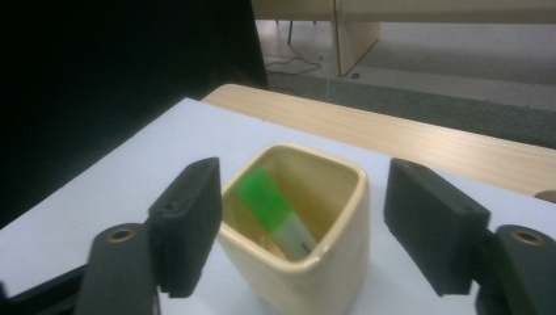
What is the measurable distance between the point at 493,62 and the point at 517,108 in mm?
440

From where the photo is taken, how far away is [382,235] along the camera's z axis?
0.259 meters

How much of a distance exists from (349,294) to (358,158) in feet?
0.560

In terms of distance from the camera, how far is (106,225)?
0.340 m

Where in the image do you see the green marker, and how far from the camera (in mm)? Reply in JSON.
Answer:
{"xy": [273, 211], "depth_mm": 197}

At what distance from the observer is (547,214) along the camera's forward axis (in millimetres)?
242

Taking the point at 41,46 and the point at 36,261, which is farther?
the point at 41,46

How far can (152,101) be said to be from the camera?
3.145 feet

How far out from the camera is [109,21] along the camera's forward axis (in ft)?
2.578

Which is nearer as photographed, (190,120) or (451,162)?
(451,162)

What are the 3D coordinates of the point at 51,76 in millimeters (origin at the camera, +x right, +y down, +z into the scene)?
(-566, -202, 710)

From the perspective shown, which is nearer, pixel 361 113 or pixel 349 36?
pixel 361 113

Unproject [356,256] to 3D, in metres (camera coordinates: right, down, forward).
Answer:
(0.051, 0.064, 0.184)

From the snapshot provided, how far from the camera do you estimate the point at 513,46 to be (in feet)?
5.352

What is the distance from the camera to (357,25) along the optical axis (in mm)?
1713

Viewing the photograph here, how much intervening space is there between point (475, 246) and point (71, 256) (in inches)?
15.09

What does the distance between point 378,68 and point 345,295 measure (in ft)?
5.875

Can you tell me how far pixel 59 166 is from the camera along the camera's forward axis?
2.533 feet
